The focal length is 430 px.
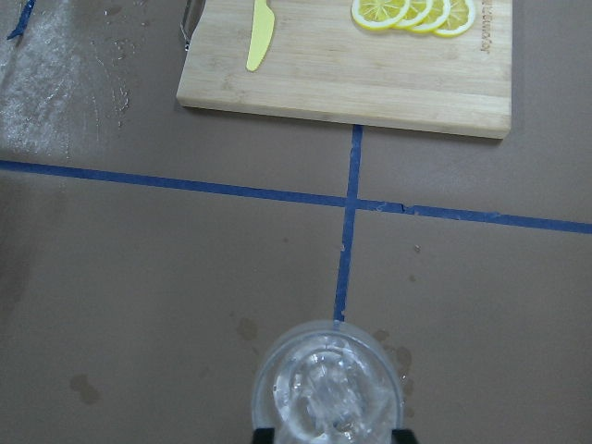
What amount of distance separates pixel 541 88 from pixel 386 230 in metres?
0.220

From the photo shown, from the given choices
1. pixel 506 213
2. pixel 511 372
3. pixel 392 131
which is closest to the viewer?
pixel 511 372

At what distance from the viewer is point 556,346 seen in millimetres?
361

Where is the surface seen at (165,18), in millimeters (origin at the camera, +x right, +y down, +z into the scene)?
(-150, -229, 485)

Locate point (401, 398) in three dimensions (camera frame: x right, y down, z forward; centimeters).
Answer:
(8.7, 14.8, 35.6)

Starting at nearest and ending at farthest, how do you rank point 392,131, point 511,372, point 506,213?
1. point 511,372
2. point 506,213
3. point 392,131

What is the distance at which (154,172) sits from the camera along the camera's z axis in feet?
1.414

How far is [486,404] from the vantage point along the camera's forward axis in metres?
0.352

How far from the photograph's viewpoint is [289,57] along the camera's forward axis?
441mm

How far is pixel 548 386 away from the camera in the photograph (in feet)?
1.158

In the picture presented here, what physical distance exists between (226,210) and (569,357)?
0.328 m

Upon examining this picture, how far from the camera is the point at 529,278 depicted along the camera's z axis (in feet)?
1.242

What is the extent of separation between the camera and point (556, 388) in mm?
352

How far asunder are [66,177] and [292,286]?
0.846ft

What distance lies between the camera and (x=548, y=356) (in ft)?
1.179

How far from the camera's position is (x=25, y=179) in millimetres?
438

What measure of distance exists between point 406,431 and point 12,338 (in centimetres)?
36.2

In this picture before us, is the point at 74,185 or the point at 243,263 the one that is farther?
the point at 74,185

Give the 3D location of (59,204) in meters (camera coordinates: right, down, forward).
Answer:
(-0.237, -0.016, 0.427)

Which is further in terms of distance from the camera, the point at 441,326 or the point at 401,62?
the point at 401,62

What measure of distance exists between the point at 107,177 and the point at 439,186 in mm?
329

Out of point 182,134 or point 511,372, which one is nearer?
point 511,372

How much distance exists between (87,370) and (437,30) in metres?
0.467
